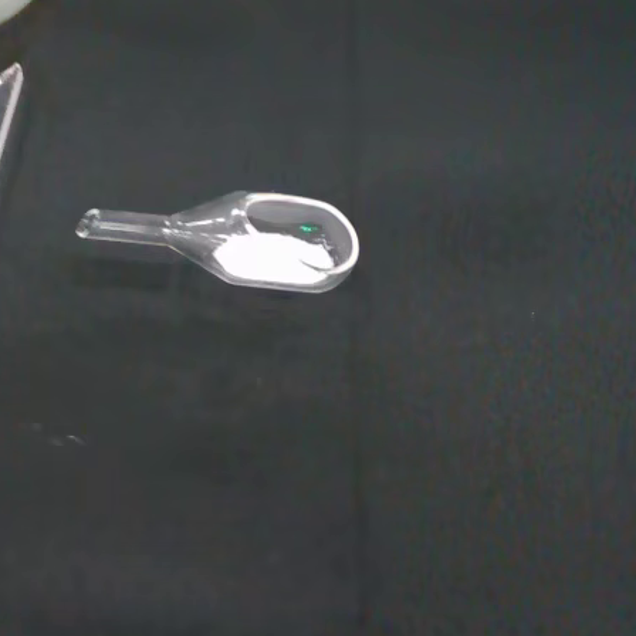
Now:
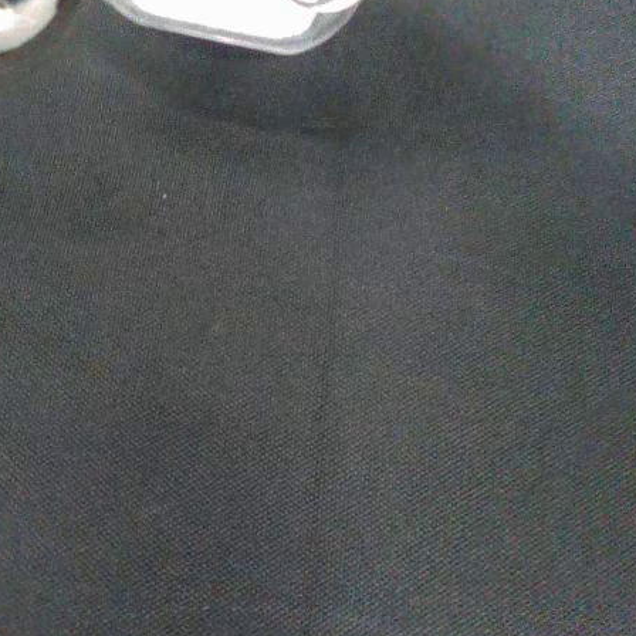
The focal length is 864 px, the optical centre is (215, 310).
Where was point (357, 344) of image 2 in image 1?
[379, 451]
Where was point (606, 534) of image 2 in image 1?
[533, 547]
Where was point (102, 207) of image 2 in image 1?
[226, 386]
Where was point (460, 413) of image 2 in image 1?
[443, 486]
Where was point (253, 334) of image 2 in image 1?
[320, 450]
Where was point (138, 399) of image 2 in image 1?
[260, 492]
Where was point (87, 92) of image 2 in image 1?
[209, 320]
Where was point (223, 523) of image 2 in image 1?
[316, 556]
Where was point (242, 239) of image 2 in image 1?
[307, 396]
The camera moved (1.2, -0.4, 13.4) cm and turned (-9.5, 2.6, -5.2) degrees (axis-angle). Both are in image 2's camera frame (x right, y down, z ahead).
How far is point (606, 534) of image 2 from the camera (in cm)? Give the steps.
In image 1: (533, 547)
Lens distortion: small
Corrected for the turn = (533, 547) rotated by (9.5, -2.6, 5.2) degrees = (464, 421)
Shift in x = 464 − 606 = -142 px
Pixels from centre = 464 − 215 = 249 px
Depth = (focal length × move right − pixels from centre × move ahead) ÷ shift = (864 × 1.2 − 249 × 13.4) ÷ (-142) = (1036.8 − 3336.6) ÷ (-142) = -2299.8 ÷ (-142) = 16.2 cm
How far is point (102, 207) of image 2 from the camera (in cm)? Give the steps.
In image 1: (226, 386)
Lens distortion: small
Corrected for the turn = (226, 386) rotated by (9.5, -2.6, 5.2) degrees = (186, 241)
Shift in x = 186 − 102 = 84 px
Pixels from centre = 186 − 215 = -29 px
Depth = (focal length × move right − pixels from centre × move ahead) ÷ shift = (864 × 1.2 − (-29) × 13.4) ÷ 84 = (1036.8 − (-388.6)) ÷ 84 = 1425.4 ÷ 84 = 17.0 cm
